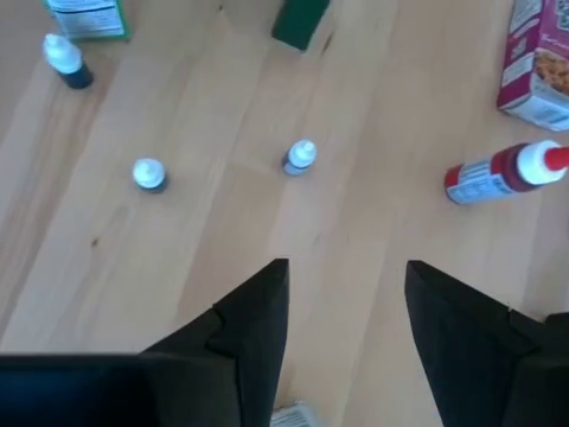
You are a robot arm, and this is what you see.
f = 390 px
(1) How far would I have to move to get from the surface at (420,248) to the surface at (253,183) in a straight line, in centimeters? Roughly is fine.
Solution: 15 centimeters
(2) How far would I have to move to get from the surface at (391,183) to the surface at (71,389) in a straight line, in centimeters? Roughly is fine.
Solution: 30 centimeters
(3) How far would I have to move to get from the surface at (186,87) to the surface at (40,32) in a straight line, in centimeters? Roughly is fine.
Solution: 10 centimeters
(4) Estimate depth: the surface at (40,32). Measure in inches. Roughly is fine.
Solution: 11 inches
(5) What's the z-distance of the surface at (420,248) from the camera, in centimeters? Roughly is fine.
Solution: 32 centimeters
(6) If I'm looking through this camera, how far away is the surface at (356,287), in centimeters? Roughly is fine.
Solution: 30 centimeters
